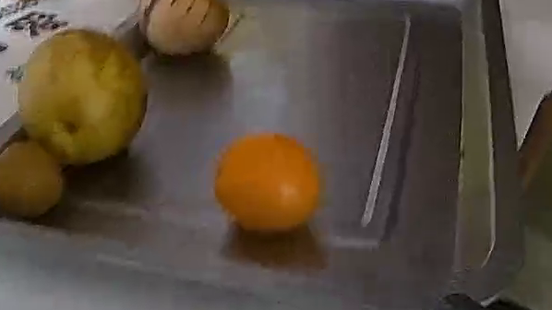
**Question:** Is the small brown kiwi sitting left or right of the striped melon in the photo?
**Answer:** left

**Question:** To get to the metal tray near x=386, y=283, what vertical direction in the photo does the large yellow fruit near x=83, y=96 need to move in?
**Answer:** down

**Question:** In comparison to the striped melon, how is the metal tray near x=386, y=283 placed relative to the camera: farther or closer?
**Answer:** closer

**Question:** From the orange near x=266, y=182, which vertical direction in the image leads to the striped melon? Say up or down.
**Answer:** up

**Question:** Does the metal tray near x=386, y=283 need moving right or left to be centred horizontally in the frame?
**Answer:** left

